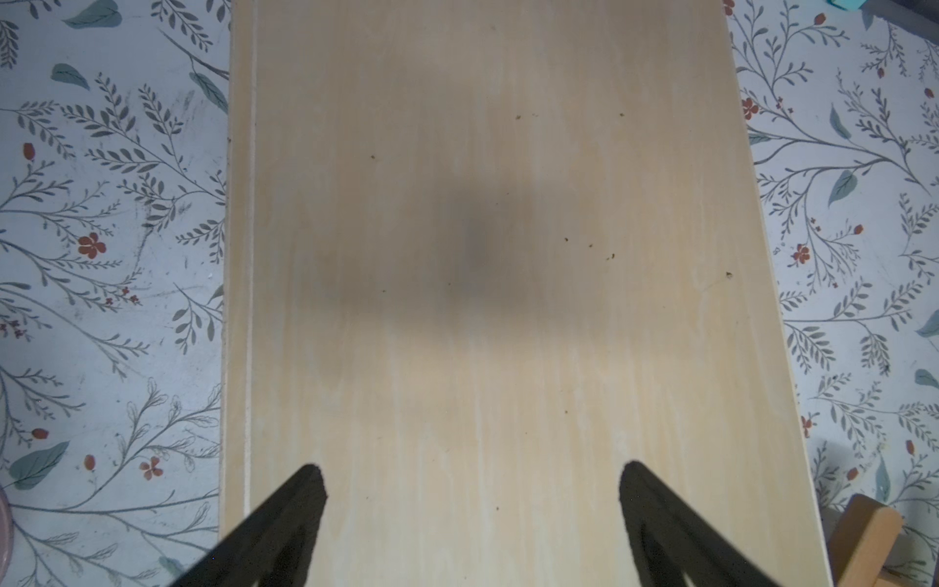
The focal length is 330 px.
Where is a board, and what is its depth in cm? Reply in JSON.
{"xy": [503, 312], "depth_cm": 17.2}
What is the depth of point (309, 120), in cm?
17.0
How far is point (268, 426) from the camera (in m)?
0.150
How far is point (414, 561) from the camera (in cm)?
15.2
